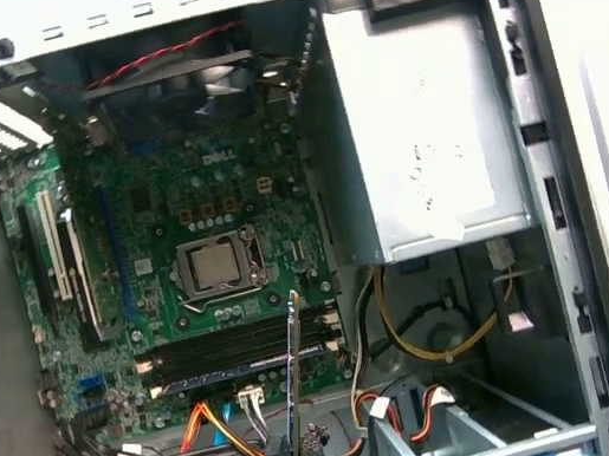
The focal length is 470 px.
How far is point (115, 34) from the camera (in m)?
0.22
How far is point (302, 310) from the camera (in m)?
0.37
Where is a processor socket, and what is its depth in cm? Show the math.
Location: (216, 266)
Edge pixels: (177, 275), (260, 255)
Size in the image = √((260 - 177)² + (275 - 255)²) = 85 px
Physical size ≈ 6.7 cm
Distance = focal length · physical size / size in the image = 470 · 6.7 / 85 = 37.0 cm
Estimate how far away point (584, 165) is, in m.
0.22
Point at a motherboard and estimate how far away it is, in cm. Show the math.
Location: (162, 254)
Edge pixels: (26, 302), (322, 236)
Size in the image = √((322 - 26)² + (302 - 236)²) = 303 px
Physical size ≈ 24.3 cm
Distance = focal length · physical size / size in the image = 470 · 24.3 / 303 = 37.7 cm
